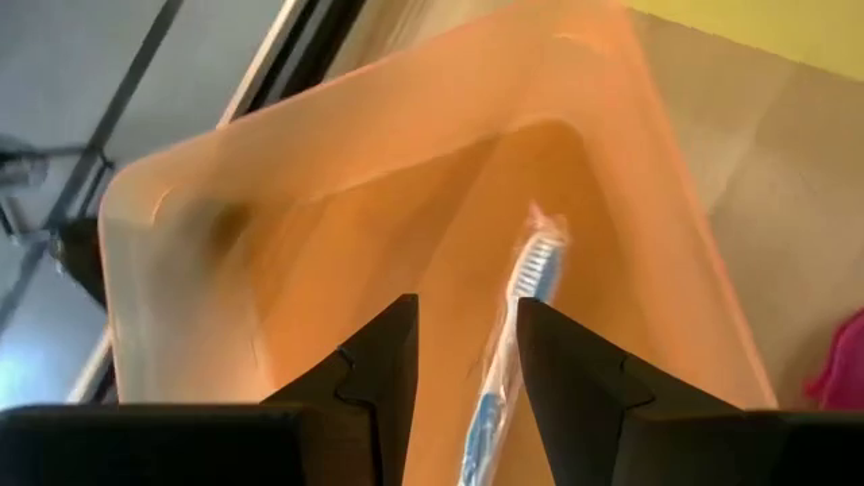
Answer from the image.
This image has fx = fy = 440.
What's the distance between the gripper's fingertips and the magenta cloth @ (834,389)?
About 11.7 centimetres from the magenta cloth @ (834,389).

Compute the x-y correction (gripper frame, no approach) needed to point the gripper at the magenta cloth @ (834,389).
It's 11.2 centimetres to the right and 3.1 centimetres down in the gripper's frame.

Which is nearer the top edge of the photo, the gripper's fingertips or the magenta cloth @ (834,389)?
The gripper's fingertips are closer to the top edge than the magenta cloth @ (834,389).

